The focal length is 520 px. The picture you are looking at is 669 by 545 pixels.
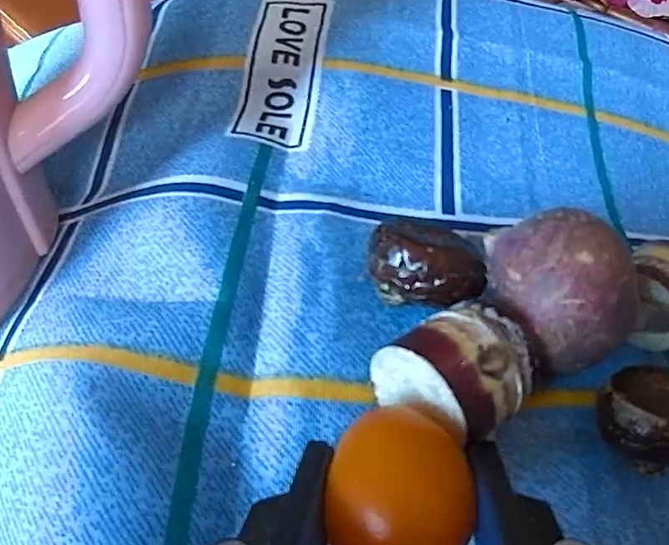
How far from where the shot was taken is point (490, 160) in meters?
0.218

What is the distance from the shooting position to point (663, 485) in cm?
11.8

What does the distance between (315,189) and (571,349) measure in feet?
0.388

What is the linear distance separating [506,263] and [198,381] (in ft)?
0.298

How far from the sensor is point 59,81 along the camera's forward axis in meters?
0.150

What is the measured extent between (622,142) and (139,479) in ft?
0.850

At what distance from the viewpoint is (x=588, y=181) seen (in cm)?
21.7

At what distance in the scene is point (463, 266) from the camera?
0.148 metres

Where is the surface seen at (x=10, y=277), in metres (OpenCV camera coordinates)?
(-0.120, -0.001, 0.162)

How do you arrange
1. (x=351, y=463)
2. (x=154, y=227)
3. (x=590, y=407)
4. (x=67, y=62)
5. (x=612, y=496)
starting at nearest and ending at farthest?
(x=351, y=463), (x=612, y=496), (x=590, y=407), (x=154, y=227), (x=67, y=62)

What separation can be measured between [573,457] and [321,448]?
7.4 centimetres

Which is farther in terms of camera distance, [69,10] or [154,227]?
[69,10]

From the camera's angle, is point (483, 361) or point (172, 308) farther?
point (172, 308)

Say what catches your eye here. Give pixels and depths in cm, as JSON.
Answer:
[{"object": "small orange", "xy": [399, 496], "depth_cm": 8.8}, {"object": "round purple fruit", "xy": [562, 288], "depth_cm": 12.2}]

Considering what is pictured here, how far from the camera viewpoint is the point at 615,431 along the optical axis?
11.2 cm

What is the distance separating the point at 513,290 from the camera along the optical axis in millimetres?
131

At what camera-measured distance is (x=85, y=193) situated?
207 millimetres

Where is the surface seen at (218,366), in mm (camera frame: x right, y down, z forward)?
(-33, 26, 142)
